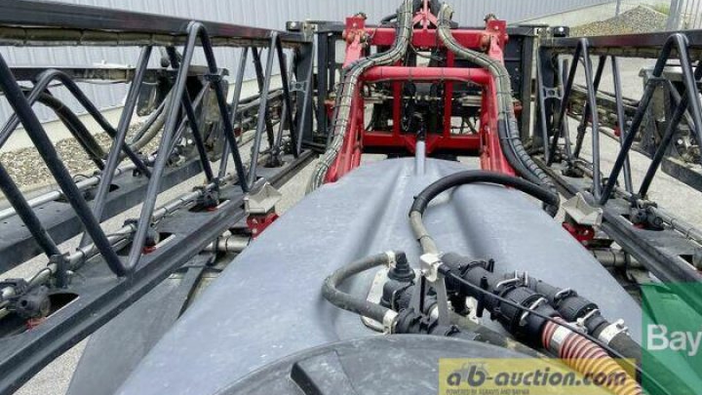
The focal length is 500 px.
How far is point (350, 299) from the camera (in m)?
1.039
